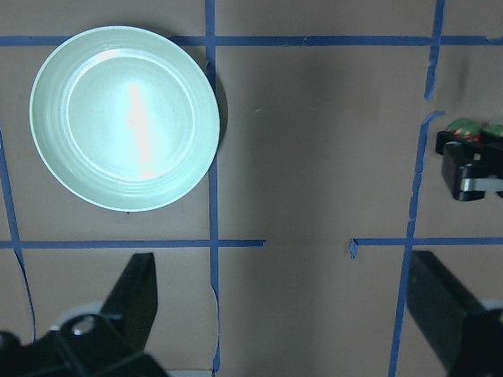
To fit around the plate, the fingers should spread 196 millimetres.
